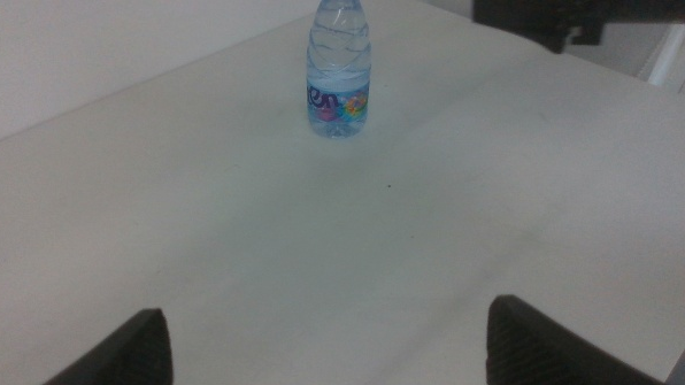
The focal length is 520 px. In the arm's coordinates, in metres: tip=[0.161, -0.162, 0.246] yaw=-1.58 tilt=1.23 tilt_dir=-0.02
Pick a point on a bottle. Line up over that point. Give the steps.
Bottle: pixel (339, 71)
Going straight down, the gripper lands: below the image
Error right in the image ≈ 0.022 m
Error up in the image ≈ 0.395 m
Image right, in the arm's axes = (cos(yaw), sin(yaw)) = (cos(-1.58), sin(-1.58)) = (-0.009, -1.000)
Image up, in the arm's axes = (-sin(yaw), cos(yaw)) = (1.000, -0.009)
Move = error right * image right + error up * image up = 0.022 * (-0.009, -1.000) + 0.395 * (1.000, -0.009) = (0.395, -0.026) m
Goal = tip + move = (0.161, -0.162) + (0.395, -0.026) = (0.556, -0.188) m
Length of the move = sqrt(0.395^2 + (-0.026)^2) = 0.396 m
Lined up before moving (within 0.02 m)? 0.396 >= 0.02, so no
